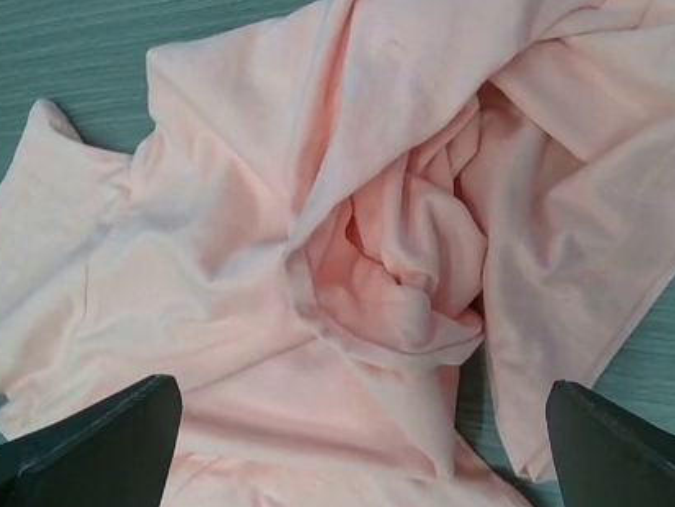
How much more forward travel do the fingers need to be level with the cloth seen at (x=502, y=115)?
0.146 m.
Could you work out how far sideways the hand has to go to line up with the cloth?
0.055 m to the right.
